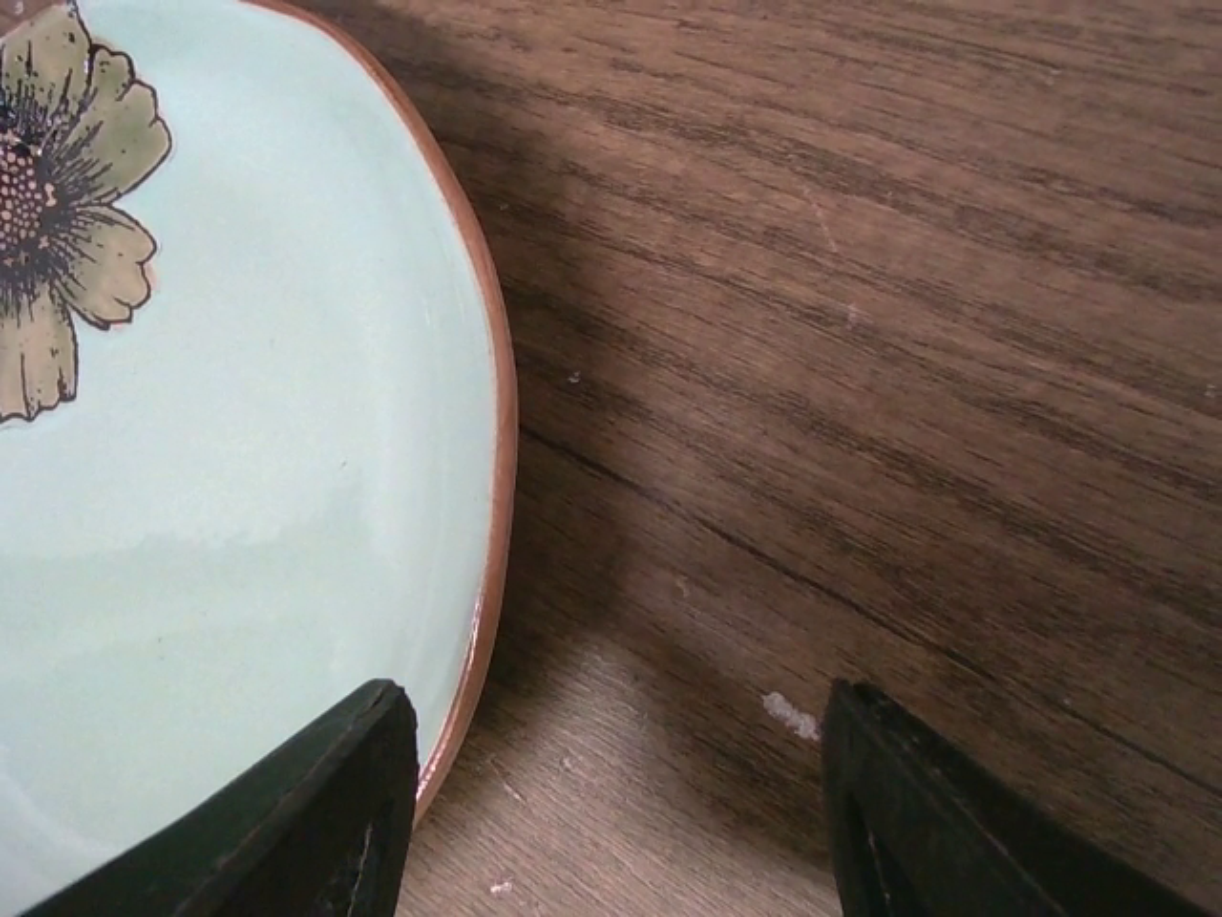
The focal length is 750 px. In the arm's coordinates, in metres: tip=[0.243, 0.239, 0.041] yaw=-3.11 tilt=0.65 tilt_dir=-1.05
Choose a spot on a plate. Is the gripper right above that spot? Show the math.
Plate: at (260, 402)
Going straight down, the gripper lands at: (678, 690)
Gap right in the picture ≈ -0.081 m
Gap up in the picture ≈ 0.052 m
Picture right, in the arm's axes = (cos(yaw), sin(yaw)) = (cos(-3.11), sin(-3.11)) = (-1.000, -0.032)
Picture up, in the arm's axes = (-sin(yaw), cos(yaw)) = (0.032, -1.000)
Move = gap right * picture right + gap up * picture up = -0.081 * (-1.000, -0.032) + 0.052 * (0.032, -1.000) = (0.083, -0.049) m
Goal = tip + move = (0.243, 0.239) + (0.083, -0.049) = (0.326, 0.190) m
Length of the move = sqrt(0.083^2 + (-0.049)^2) = 0.096 m
Lined up (within 0.02 m)? 0.096 >= 0.02, so no
